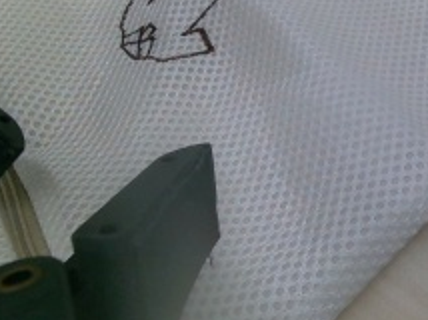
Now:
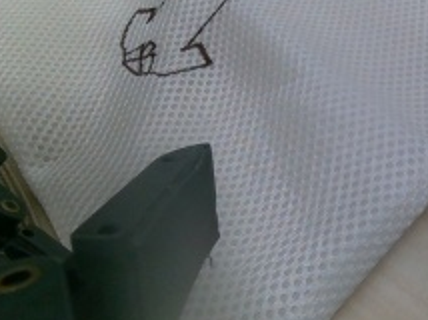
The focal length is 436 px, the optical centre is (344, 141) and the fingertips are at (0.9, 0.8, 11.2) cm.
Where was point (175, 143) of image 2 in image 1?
[170, 133]
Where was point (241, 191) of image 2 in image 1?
[237, 187]
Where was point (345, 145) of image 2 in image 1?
[350, 144]
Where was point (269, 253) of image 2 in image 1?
[263, 256]
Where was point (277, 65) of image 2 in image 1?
[281, 55]
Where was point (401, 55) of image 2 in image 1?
[413, 49]
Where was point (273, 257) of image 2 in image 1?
[266, 260]
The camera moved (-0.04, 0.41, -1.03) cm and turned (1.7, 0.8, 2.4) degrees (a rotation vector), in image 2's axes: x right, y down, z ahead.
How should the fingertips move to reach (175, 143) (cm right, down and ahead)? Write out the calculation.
Same point in image 1: (170, 133)
Lens distortion: small
Corrected for the turn = (170, 133) rotated by (-1.7, -0.8, -2.4) degrees = (163, 153)
Parallax in x = 163 − 175 = -12 px
Pixels from centre = 163 − 344 = -181 px
Depth = (focal length × move right − pixels from centre × move ahead) / parallax = (436 × (-0.04) − (-181) × (-1.03)) / (-12) = (-17.44 − 186.43) / (-12) = -203.87 / (-12) = 17.0 cm
Right of the camera = (x − centre x) × depth / focal length = (175 − 344) × 17.0 / 436 = -6.6 cm
Down from the camera = (y − centre y) × depth / focal length = (143 − 141) × 17.0 / 436 = 0.1 cm
From the fingertips = (right, down, depth) − fingertips = (-6.6, 0.1, 17.0) − (0.9, 0.8, 11.2) = (-7.5, -0.7, 5.8) cm
Between the fingers? no
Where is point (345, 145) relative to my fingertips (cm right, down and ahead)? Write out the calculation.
Same point in image 1: (350, 144)
Lens distortion: small
Corrected for the turn = (350, 144) rotated by (-1.7, -0.8, -2.4) degrees = (344, 157)
Parallax in y = 157 − 145 = 12 px
Pixels from centre = 157 − 141 = 16 px
Depth = (focal length × move down − pixels from centre × move ahead) / parallax = (436 × 0.41 − 16 × (-1.03)) / 12 = (178.76 − (-16.48)) / 12 = 195.24 / 12 = 16.3 cm
Right of the camera = (x − centre x) × depth / focal length = (345 − 344) × 16.3 / 436 = 0.0 cm
Down from the camera = (y − centre y) × depth / focal length = (145 − 141) × 16.3 / 436 = 0.1 cm
From the fingertips = (right, down, depth) − fingertips = (0.0, 0.1, 16.3) − (0.9, 0.8, 11.2) = (-0.9, -0.7, 5.1) cm
Between the fingers? no
